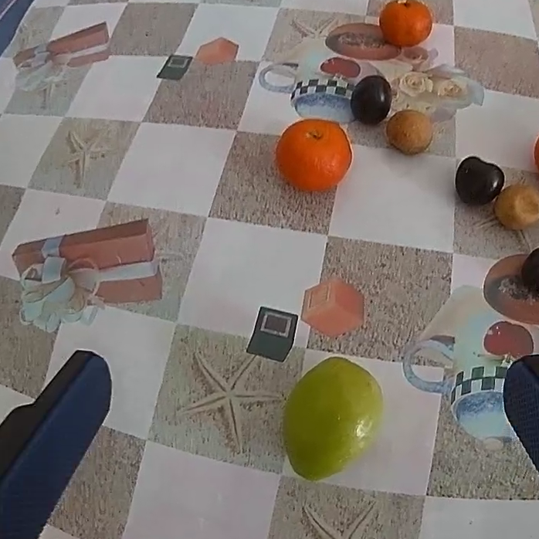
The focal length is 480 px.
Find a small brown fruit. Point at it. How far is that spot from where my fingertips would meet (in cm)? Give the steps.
Where the fingertips would meet: pixel (302, 339), depth: about 13.1 cm
Small brown fruit: pixel (408, 130), depth: about 25.0 cm
Forward = object depth - fingertip depth = 25.0 - 13.1 = 11.9 cm
Right of the fingertips: about 5.8 cm
Down from the fingertips: about -8.1 cm
Total distance = sqrt(forward^2 + right^2 + down^2) = sqrt(11.9^2 + 5.8^2 + (-8.1)^2) = 15.5 cm
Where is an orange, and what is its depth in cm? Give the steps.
Location: (314, 150)
Edge pixels: (275, 155), (351, 155)
Size in the image = 351 - 275 = 76 px
Actual size: about 3.9 cm
Depth = focal length * actual size / size in the image = 480 * 3.9 / 76 = 24.6 cm
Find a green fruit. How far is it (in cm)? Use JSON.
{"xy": [331, 419], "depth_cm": 16.9}
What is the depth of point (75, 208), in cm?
26.1
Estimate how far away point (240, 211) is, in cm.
25.4
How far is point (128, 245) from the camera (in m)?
0.247
